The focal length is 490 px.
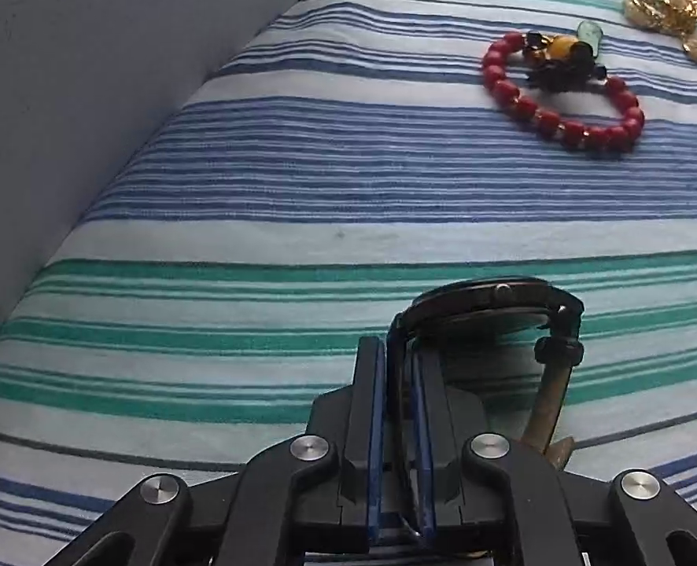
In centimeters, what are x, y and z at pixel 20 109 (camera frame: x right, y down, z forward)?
(-9.6, -4.6, 10.9)

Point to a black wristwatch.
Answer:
(491, 317)

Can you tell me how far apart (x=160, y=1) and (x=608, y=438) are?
0.201m

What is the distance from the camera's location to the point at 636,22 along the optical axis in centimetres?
20.8

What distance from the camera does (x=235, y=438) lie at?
13.0 centimetres

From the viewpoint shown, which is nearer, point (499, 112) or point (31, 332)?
point (31, 332)

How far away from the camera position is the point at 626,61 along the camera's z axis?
192 millimetres

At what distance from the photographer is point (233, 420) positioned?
13.2cm

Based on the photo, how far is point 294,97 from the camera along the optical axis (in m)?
0.175

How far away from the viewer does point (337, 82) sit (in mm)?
180

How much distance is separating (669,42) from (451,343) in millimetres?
226

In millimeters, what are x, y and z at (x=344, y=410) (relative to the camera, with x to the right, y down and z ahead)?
(-1, 25, 93)

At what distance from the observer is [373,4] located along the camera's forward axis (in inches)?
7.92

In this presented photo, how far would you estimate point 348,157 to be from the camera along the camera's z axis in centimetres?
16.7

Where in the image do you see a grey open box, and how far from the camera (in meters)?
(42,38), 0.103 meters

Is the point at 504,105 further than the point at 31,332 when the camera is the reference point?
Yes

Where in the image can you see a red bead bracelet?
(562, 101)

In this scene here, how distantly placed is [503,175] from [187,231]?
0.111 meters

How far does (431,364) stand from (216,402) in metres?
0.065

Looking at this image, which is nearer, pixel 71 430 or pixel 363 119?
pixel 71 430
